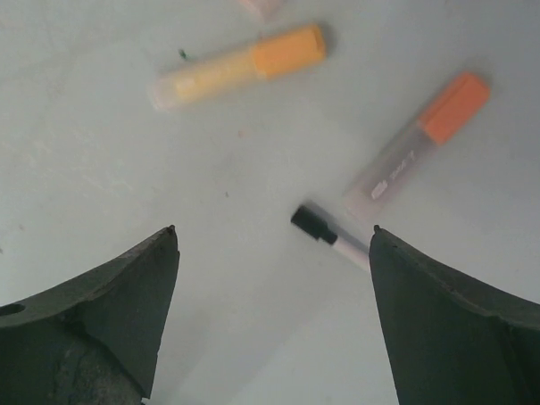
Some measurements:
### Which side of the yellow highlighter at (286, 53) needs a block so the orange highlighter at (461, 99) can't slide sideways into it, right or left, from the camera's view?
right

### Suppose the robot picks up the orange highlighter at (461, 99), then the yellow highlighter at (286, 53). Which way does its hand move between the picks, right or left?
left

